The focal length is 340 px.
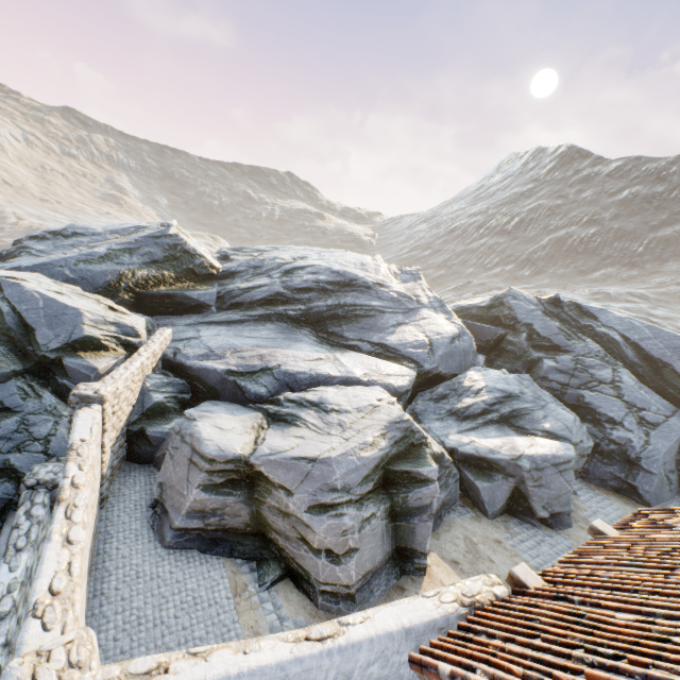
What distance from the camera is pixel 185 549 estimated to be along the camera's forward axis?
26.5ft

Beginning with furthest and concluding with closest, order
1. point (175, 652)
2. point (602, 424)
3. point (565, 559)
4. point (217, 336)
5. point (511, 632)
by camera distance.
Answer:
point (602, 424) → point (217, 336) → point (565, 559) → point (511, 632) → point (175, 652)

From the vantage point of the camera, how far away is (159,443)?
10375 millimetres

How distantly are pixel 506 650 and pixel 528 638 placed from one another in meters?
0.36

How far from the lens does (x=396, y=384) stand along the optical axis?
42.1 feet

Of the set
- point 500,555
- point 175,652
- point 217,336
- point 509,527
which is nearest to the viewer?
point 175,652

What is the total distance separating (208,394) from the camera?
12.1 meters

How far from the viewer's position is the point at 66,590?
4.09 meters

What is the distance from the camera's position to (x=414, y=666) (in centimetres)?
408

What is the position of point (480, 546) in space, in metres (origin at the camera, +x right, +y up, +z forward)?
(4.19, -6.14, 10.11)

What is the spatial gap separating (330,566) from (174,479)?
4.43 meters

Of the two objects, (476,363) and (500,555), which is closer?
(500,555)

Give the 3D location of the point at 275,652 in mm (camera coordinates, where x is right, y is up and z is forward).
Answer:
(-748, -3642, 3957)

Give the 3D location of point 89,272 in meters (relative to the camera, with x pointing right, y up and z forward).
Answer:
(-10.06, 2.71, 13.67)

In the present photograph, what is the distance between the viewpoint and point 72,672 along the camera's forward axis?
322cm

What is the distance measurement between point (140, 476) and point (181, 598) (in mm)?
4088

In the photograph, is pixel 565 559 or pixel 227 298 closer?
pixel 565 559

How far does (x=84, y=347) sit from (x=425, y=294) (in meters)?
16.1

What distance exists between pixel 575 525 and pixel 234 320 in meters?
15.6

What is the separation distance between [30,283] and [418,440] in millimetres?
13049

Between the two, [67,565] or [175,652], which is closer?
[175,652]

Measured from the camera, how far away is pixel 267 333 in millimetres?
15164

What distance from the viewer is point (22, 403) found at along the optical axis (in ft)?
29.7
